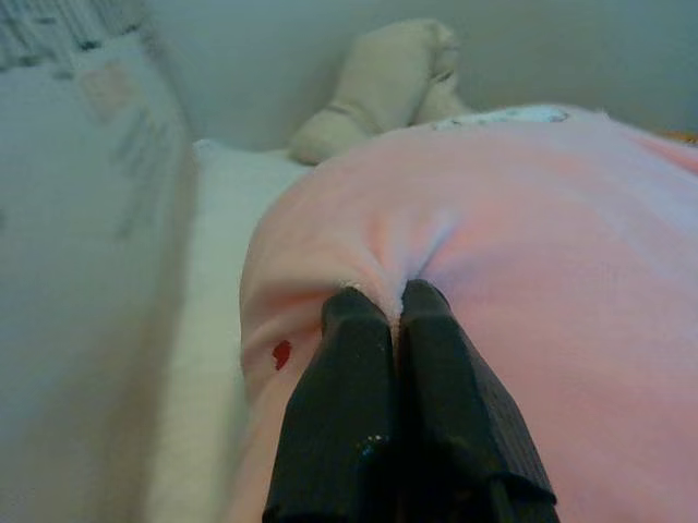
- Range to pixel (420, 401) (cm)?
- Its depth is about 6 centimetres.
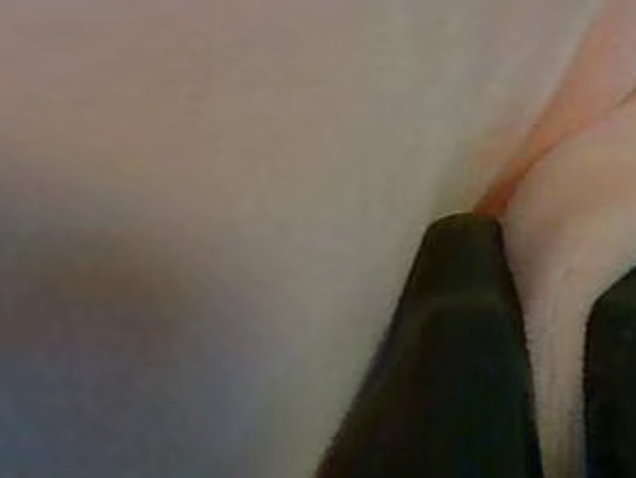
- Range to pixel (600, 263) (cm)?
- Its depth is about 7 centimetres.
